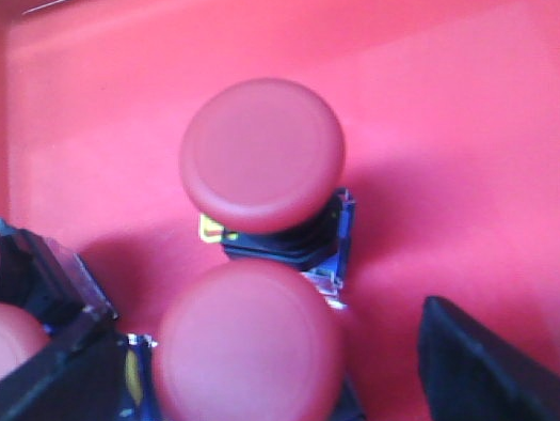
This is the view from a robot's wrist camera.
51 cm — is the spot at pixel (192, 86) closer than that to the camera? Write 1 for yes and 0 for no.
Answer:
1
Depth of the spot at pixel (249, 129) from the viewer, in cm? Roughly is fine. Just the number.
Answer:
12
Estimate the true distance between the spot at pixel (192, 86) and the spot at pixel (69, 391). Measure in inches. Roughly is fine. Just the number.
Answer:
6
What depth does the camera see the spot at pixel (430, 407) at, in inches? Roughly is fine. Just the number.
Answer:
4
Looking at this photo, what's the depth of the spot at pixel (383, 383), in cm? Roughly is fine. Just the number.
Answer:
17
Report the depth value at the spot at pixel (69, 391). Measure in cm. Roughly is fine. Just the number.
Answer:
9
